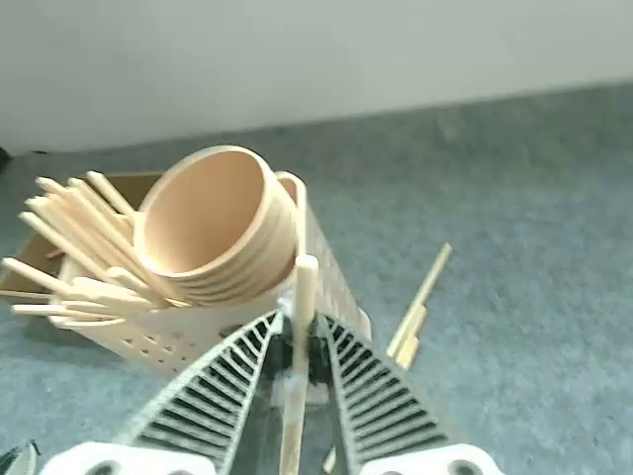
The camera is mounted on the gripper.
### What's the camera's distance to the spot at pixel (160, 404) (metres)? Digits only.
0.087

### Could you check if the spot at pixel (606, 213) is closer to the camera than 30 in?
yes

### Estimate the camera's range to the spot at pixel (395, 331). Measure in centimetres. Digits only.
34.3

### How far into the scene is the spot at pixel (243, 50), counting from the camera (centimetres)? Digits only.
46.0

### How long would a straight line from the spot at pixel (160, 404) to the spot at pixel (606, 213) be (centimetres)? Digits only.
36.2

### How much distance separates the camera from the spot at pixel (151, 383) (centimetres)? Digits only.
38.0

